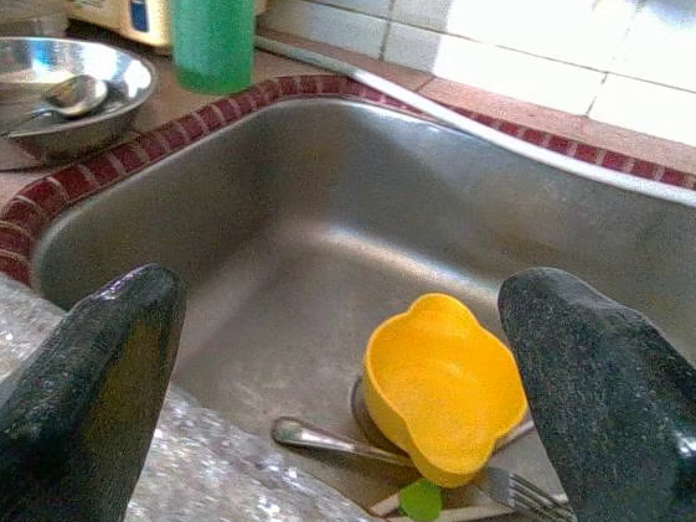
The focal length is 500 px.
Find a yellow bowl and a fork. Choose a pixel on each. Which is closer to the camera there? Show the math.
Yellow bowl: pixel (443, 383), depth ≈ 34.3 cm
Fork: pixel (498, 496), depth ≈ 30.5 cm
Compare the depths: 30.5 < 34.3
Closer to the camera: fork
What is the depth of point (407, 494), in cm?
29.7
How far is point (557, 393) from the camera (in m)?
0.080
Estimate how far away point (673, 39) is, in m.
0.361
